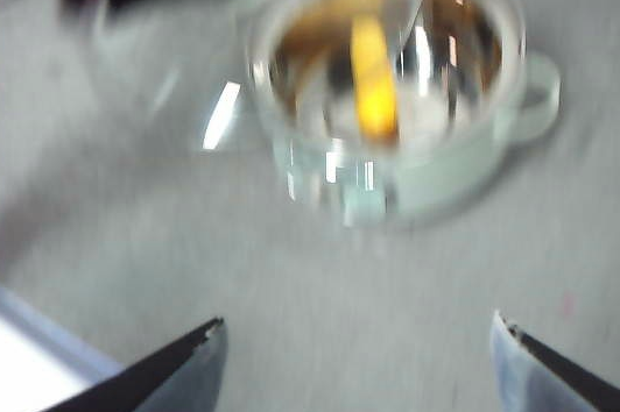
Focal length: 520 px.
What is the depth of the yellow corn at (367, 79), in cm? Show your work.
Real span ≈ 3.9 cm
Opposite edges: (353, 81), (394, 78)
Span in the image = √((394 - 353)² + (81 - 78)²) = 41 px
Depth = focal length × real span / span in the image = 520 × 3.9 / 41 = 49.5 cm
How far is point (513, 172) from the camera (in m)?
0.536
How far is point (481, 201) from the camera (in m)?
0.526
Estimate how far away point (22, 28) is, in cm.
69.5
